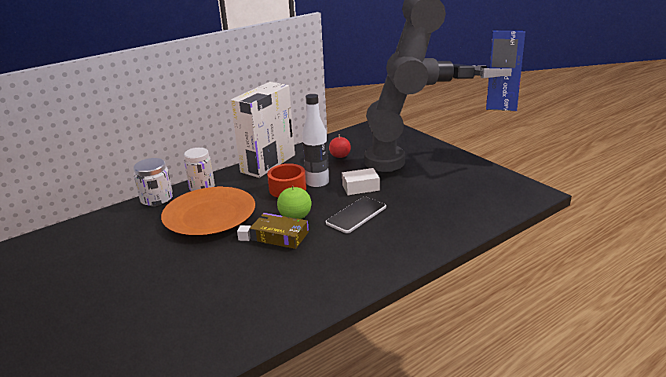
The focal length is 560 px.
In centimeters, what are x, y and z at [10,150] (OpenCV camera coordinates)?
(-87.6, -10.4, 152.9)

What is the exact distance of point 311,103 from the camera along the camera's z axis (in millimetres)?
1332

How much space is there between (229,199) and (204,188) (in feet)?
0.26

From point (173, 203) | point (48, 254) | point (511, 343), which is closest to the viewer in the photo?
point (48, 254)

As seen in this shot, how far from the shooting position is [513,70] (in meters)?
1.40

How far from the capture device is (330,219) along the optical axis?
1.27 metres

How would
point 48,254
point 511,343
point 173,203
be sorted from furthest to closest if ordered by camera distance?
point 511,343 > point 173,203 > point 48,254

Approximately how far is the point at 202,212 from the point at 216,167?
0.62m

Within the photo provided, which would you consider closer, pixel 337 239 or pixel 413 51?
pixel 337 239

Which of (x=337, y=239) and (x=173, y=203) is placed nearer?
(x=337, y=239)

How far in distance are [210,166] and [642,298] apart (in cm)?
161.8

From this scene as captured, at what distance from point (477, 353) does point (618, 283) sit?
680 millimetres

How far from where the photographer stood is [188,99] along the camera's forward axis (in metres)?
1.78

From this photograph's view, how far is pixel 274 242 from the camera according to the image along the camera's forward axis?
120.3 centimetres

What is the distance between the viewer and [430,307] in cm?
203.8

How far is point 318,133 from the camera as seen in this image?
4.457 ft

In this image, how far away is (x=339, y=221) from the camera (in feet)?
4.14

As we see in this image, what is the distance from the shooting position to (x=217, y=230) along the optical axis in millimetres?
1237

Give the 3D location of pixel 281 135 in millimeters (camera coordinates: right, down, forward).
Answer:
(-139, -143, 1518)

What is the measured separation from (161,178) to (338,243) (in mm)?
470

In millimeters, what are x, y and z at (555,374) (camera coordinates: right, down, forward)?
(691, 576, 1746)

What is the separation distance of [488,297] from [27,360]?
61.80 inches

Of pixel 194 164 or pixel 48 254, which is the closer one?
pixel 48 254
